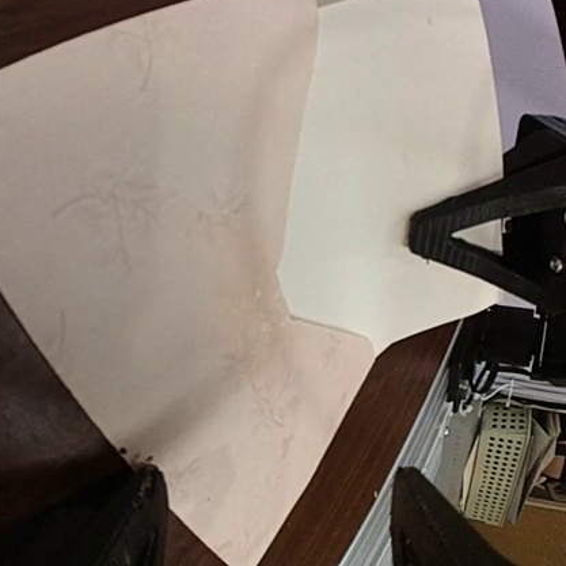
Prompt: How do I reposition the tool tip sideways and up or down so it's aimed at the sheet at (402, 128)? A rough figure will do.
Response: 4 centimeters to the right, 7 centimeters up

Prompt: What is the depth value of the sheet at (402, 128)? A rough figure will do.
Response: 14 centimeters

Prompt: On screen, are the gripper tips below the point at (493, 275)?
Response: yes

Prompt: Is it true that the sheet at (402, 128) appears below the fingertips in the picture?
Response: no

